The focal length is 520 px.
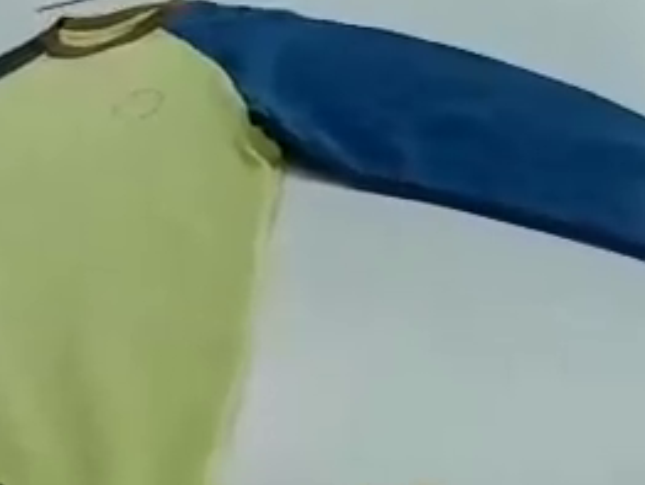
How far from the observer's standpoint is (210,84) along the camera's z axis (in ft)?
0.987

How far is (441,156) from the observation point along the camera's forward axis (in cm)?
24.2

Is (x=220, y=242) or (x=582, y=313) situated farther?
(x=220, y=242)

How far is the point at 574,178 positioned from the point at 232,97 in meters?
0.190

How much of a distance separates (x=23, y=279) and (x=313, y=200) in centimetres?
14.6

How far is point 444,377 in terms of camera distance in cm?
17.5

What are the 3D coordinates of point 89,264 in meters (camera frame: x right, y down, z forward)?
(-0.108, 0.011, 0.225)

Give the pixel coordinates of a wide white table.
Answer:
(633, 434)

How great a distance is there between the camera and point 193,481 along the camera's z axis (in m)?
0.158

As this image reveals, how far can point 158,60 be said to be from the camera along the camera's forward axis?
1.082 ft

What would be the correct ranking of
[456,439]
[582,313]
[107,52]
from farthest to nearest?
1. [107,52]
2. [582,313]
3. [456,439]

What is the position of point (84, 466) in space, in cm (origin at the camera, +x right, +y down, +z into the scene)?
(-8.2, 8.3, 16.2)

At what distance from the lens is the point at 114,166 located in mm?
268

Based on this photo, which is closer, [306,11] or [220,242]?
[220,242]

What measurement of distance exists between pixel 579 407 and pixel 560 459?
0.065 feet

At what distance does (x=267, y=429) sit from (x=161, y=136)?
17.8 cm

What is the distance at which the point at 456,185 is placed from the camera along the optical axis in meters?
0.229

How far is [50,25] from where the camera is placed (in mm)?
432
